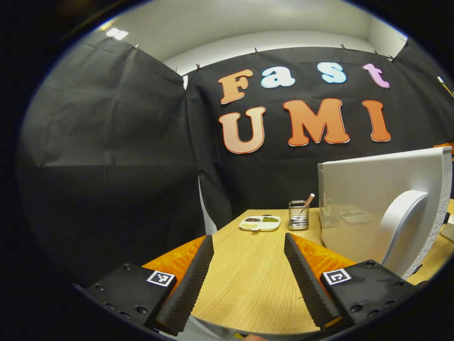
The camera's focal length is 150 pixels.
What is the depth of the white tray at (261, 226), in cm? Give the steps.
True size ≈ 16.3 cm
Edge pixels: (239, 223), (280, 223)
Size in pixels = 280 − 239 = 41 px
Distance from the camera = focal length × true size / size in pixels = 150 × 16.3 / 41 = 59.6 cm
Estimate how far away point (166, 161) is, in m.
0.788
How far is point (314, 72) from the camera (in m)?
0.772
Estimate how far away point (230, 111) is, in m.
0.963
